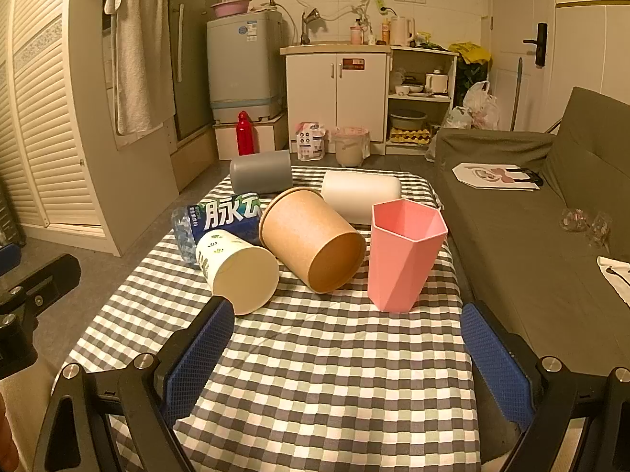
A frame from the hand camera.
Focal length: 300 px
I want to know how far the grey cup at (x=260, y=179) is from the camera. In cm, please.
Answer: 46.0 cm.
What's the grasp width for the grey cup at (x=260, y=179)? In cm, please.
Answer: 7.0 cm.
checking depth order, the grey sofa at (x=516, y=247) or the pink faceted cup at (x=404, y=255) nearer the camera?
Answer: The pink faceted cup.
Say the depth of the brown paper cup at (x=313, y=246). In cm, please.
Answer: 26.4 cm.
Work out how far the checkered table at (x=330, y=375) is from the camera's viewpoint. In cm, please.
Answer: 21.7 cm.
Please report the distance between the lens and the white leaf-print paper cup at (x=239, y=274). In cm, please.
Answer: 25.3 cm.
